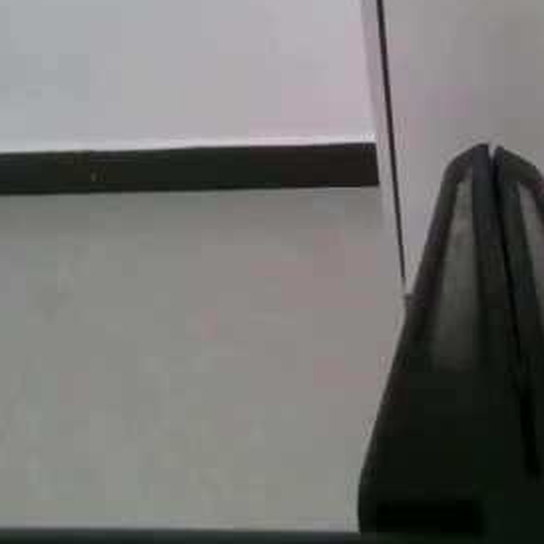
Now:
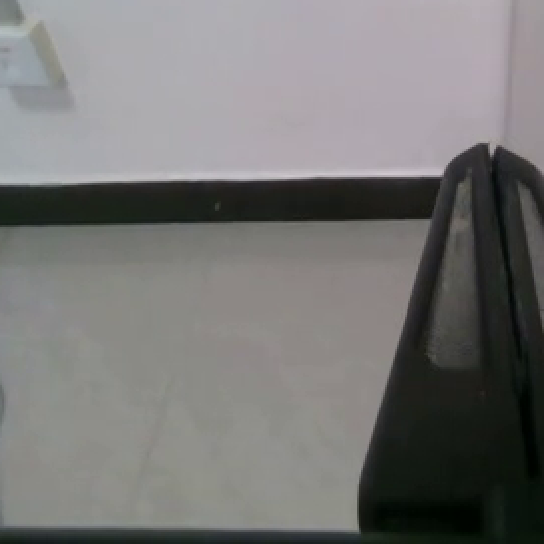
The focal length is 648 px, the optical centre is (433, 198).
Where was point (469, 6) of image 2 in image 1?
out of view
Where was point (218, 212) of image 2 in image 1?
[86, 185]
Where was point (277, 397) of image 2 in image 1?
[132, 393]
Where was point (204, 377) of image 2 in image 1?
[57, 370]
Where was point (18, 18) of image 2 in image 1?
out of view
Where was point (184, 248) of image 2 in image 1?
[51, 224]
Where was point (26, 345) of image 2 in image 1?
out of view
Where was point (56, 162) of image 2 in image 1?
out of view
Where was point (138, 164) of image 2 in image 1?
out of view
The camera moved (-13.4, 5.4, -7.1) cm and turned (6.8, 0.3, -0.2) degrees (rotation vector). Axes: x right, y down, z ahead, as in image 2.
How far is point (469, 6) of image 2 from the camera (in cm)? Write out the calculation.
Match in image 1: out of view, so can't triangulate
Depth: about 67.3 cm
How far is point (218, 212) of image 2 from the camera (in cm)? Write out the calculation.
Match in image 1: (86, 185)
Lens distortion: small
With the camera's turn undone = (86, 185) rotated by (-6.8, -0.3, 0.2) degrees = (80, 261)
Shift in x = 80 - 218 = -138 px
Pixels from centre = 80 - 433 = -353 px
Depth = (focal length * move right - pixels from centre * move ahead) / shift = (648 * (-13.4) - (-353) * (-7.1)) / (-138) = (-8683.2 - 2506.3) / (-138) = -11189.5 / (-138) = 81.1 cm
